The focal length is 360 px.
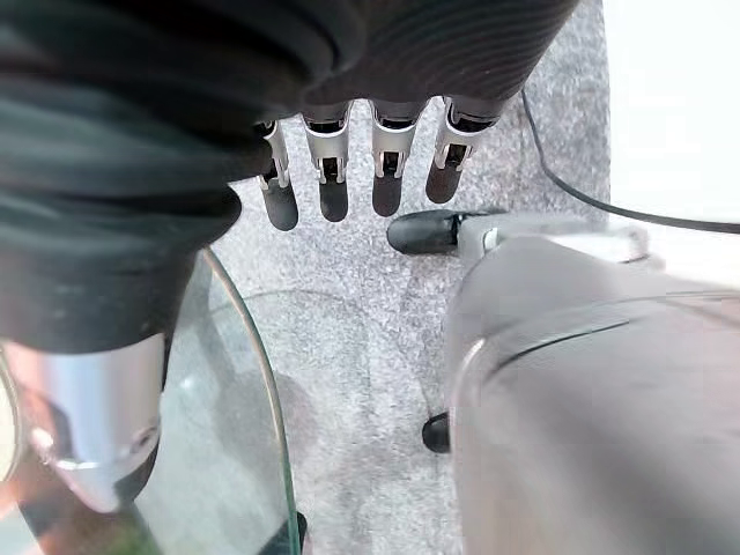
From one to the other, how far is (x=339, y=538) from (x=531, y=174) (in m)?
0.775

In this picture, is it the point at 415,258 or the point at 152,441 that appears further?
the point at 415,258

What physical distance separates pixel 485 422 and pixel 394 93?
0.309 feet

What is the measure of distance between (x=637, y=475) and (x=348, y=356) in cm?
59.1

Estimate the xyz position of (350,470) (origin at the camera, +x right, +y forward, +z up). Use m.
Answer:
(-0.004, 0.717, -0.341)

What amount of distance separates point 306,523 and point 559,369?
31.48 inches

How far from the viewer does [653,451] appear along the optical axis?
0.318ft

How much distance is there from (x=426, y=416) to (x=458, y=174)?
1.997ft

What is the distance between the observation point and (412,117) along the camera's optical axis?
11.2cm

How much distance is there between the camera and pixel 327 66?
63 millimetres

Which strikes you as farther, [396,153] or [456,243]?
[456,243]

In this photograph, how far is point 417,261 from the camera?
63.2 centimetres

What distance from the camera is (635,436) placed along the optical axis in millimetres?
103

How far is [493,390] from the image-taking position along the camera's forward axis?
115mm

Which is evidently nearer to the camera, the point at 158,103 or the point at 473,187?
the point at 158,103

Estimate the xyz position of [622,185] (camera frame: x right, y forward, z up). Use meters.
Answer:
(0.428, 0.578, 0.177)

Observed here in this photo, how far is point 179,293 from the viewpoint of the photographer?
65 mm

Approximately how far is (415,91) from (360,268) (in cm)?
56.4

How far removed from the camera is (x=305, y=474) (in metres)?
0.733

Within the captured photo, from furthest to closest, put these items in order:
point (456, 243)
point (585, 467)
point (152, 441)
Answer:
1. point (456, 243)
2. point (585, 467)
3. point (152, 441)

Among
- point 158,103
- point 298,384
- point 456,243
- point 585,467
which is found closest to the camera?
point 158,103

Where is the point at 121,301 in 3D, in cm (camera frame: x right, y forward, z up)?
(-3.4, 5.4, -0.1)

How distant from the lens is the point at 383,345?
66.3 cm
